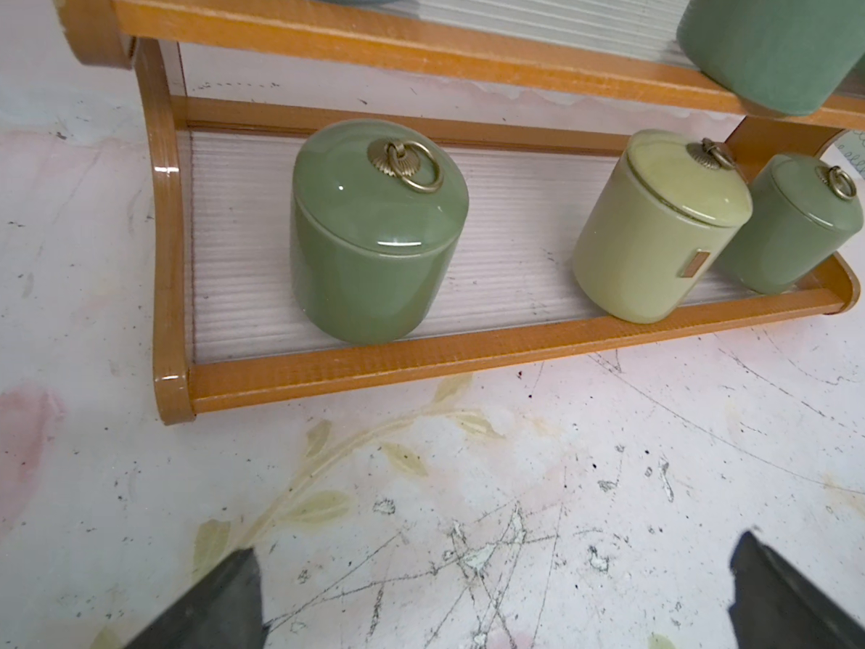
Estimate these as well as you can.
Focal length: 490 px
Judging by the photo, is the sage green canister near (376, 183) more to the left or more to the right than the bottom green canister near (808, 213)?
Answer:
left
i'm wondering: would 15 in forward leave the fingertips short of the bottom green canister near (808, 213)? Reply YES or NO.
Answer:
NO
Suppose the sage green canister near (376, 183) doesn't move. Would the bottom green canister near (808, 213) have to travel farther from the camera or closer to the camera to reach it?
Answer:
closer
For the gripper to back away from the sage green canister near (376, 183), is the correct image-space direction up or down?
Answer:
down
